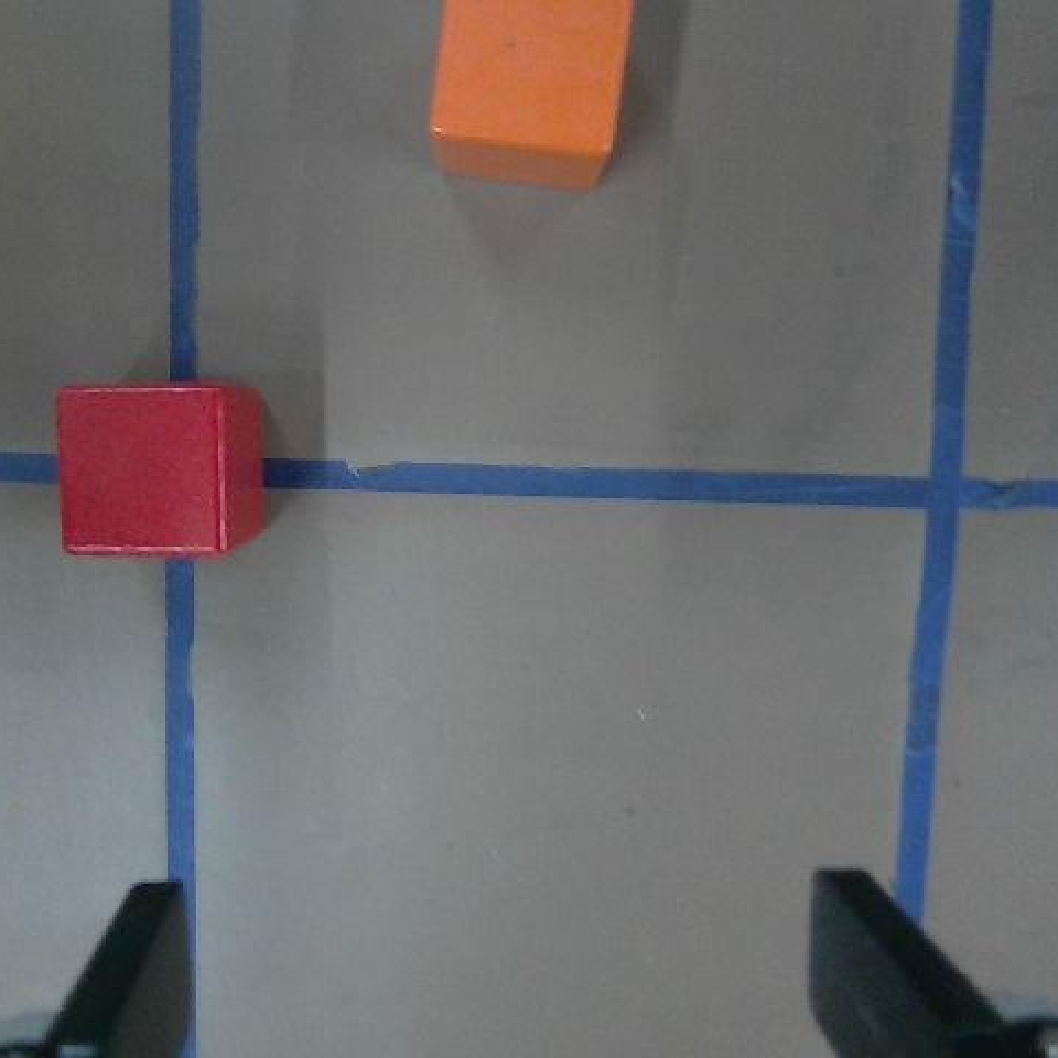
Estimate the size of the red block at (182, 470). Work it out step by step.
Physical size ≈ 6.0 cm
Endpoints: (60, 470), (261, 470)
Size in the image = 261 - 60 = 201 px
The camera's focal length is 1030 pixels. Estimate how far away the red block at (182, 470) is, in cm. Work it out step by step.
Depth = focal length · physical size / size in the image = 1030 · 6.0 / 201 = 30.7 cm
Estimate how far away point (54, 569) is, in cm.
34.8
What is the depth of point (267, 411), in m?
0.34
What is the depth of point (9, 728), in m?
0.36
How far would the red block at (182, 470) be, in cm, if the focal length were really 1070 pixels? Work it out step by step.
Depth = focal length · physical size / size in the image = 1070 · 6.0 / 201 = 31.9 cm
